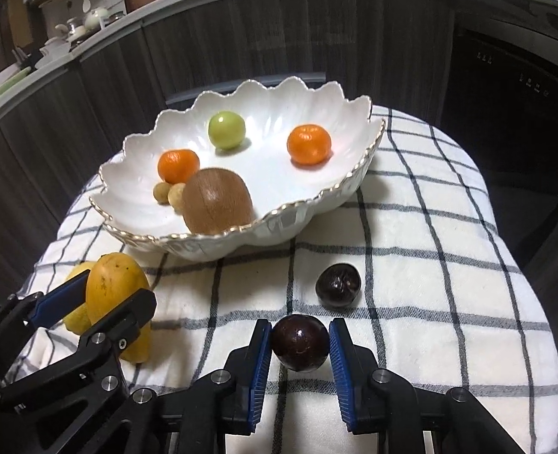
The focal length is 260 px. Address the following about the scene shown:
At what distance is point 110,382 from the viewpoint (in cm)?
6.7

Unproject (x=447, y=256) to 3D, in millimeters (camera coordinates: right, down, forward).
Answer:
(134, 20, 180)

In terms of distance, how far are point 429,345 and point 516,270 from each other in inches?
4.60

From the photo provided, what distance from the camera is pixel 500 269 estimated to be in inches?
6.32

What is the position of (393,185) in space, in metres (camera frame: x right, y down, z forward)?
(0.113, -0.043, 0.246)

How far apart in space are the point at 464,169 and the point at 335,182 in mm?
171

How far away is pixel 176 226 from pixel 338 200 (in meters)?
0.152

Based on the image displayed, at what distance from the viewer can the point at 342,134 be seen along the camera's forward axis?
0.265m

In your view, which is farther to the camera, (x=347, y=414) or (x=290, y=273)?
(x=290, y=273)

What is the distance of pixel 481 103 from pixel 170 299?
2.500 feet

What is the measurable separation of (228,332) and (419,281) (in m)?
0.141

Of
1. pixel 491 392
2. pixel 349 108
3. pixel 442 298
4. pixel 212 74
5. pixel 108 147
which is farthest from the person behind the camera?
pixel 108 147

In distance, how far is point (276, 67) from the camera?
2.477 ft

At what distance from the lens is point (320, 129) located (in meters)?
0.253

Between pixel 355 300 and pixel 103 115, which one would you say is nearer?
pixel 355 300

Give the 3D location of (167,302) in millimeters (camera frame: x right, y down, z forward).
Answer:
(-91, 58, 193)

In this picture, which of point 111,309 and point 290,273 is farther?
point 290,273

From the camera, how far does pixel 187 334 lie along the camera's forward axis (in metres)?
0.170

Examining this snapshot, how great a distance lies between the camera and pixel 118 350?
9.4 centimetres

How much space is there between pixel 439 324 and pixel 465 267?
0.193 ft

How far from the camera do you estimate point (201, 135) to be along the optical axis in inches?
13.16

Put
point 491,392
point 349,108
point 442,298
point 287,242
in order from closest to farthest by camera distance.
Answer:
point 491,392 < point 442,298 < point 287,242 < point 349,108

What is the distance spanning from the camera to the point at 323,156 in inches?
10.12
